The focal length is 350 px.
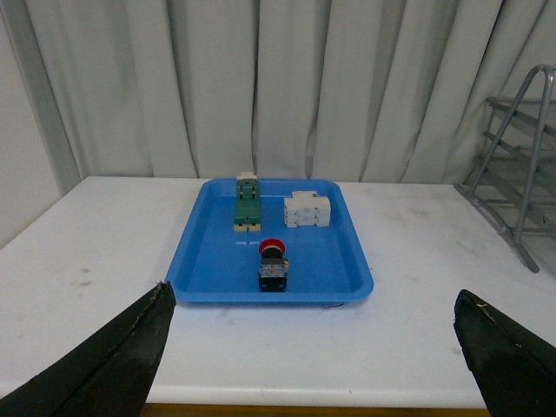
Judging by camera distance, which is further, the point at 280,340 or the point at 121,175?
the point at 121,175

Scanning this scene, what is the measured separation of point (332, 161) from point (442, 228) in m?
0.243

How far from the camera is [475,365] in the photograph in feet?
0.296

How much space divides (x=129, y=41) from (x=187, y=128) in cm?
17.5

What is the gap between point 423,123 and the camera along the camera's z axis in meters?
0.662

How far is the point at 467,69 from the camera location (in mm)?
600

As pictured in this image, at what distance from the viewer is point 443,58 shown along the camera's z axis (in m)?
0.594

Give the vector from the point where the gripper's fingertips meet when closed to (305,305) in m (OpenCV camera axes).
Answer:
(0.027, 0.098, 0.349)

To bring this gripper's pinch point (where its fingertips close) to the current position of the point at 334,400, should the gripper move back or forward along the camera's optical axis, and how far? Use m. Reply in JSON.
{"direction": "forward", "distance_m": 0.247}

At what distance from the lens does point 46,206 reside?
653 millimetres

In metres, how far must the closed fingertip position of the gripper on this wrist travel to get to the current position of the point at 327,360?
0.316

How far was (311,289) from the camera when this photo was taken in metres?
0.475

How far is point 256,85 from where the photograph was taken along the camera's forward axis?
0.636 metres

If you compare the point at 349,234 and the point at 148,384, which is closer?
the point at 148,384

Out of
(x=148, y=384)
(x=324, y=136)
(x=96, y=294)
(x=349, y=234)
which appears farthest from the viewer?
(x=324, y=136)

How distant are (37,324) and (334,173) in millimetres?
557

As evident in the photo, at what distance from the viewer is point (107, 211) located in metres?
0.643

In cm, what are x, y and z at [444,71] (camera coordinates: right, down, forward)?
(29.2, -24.9, 60.3)

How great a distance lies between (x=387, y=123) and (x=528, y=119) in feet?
0.733

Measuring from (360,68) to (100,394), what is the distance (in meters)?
0.632

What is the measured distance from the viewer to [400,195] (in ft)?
2.338

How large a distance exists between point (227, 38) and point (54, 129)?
37.7 centimetres

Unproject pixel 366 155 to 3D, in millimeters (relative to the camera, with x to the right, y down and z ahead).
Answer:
(182, -120, 713)

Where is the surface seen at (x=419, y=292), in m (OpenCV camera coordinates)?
(0.194, 0.108, 0.474)

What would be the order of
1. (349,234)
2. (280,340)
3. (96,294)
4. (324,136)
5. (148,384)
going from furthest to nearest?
(324,136) → (349,234) → (96,294) → (280,340) → (148,384)

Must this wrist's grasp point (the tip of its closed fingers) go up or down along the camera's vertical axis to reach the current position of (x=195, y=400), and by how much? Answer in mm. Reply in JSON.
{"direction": "down", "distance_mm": 167}

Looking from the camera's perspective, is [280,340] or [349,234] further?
[349,234]
